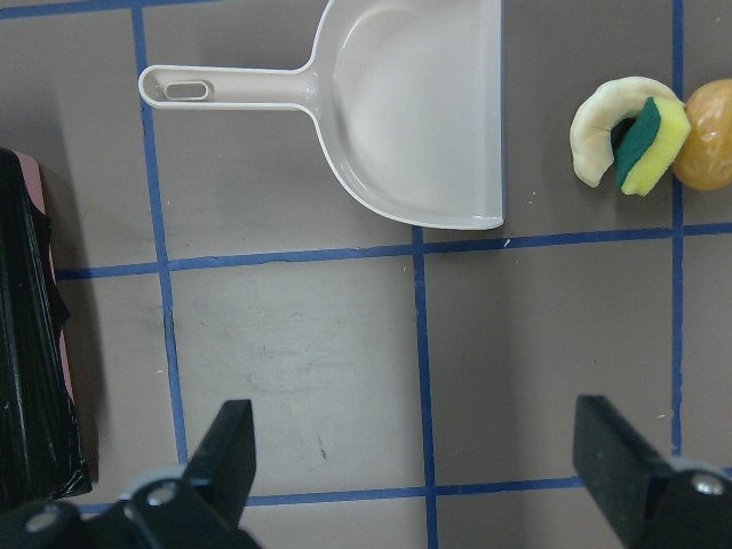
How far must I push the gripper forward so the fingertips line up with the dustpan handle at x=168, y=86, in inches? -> Depth-wise, along the approach, the dustpan handle at x=168, y=86 lies in front of the fingers by 10.5 in.
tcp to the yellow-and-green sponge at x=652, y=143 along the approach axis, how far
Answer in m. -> Depth-wise, along the approach, the yellow-and-green sponge at x=652, y=143 lies in front of the fingers by 0.292 m.
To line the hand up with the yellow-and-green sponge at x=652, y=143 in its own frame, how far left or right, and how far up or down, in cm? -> In the gripper's frame, pointing the fingers straight at the yellow-and-green sponge at x=652, y=143 calls for a shift of 20.2 cm to the right and 8.4 cm up.
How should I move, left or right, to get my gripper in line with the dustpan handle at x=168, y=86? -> For alignment with the dustpan handle at x=168, y=86, the direction of travel is left.
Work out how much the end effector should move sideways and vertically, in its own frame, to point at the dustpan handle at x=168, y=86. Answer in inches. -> Aligning the claw with the dustpan handle at x=168, y=86 in the gripper's own frame takes 6.7 in to the left and 4.9 in up.
